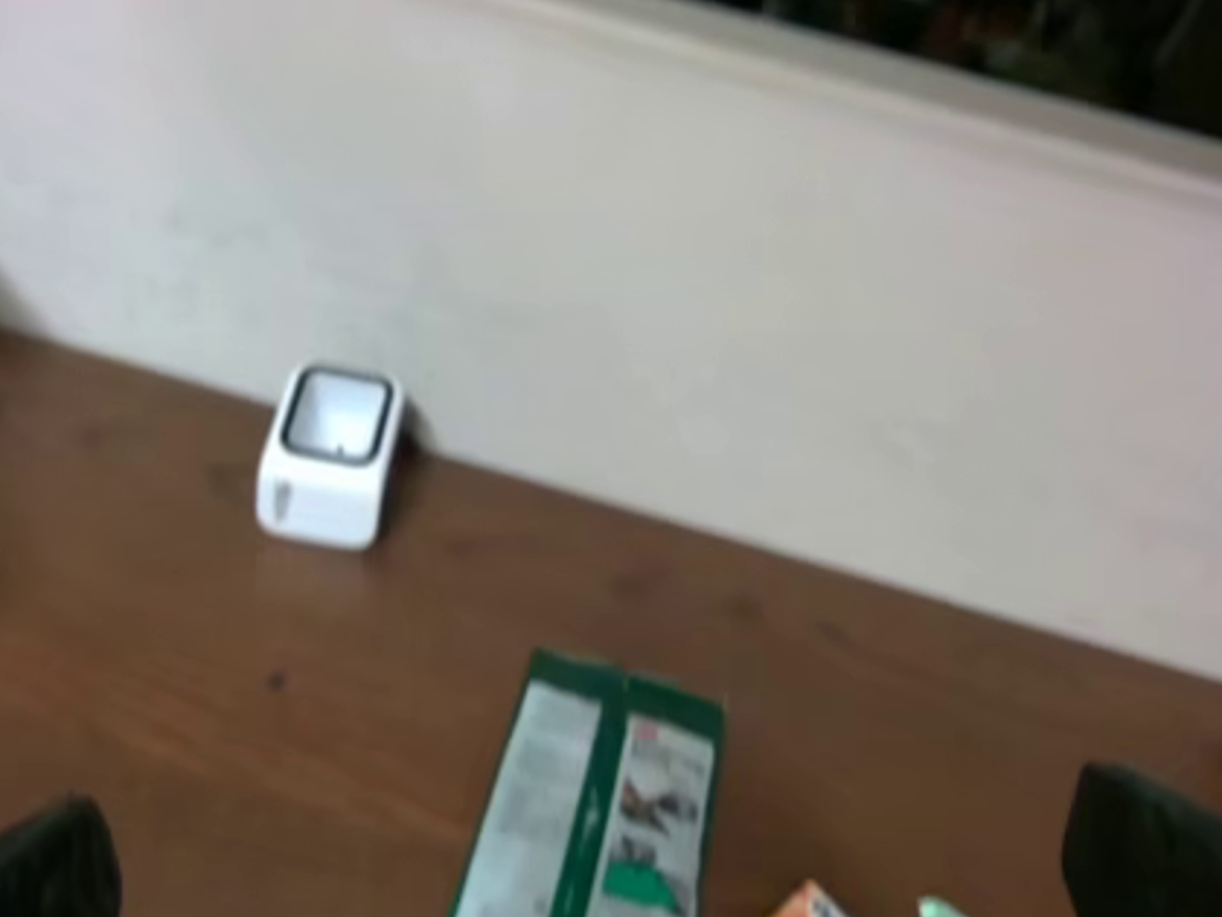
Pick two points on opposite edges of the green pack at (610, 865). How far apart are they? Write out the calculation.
Actual span ≈ 13.1 cm
Edge pixels: (475, 845), (699, 879)
Span in pixels = √((699 − 475)² + (879 − 845)²) = 227 px
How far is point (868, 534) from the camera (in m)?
0.782
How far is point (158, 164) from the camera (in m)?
0.711
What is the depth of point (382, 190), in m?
0.690
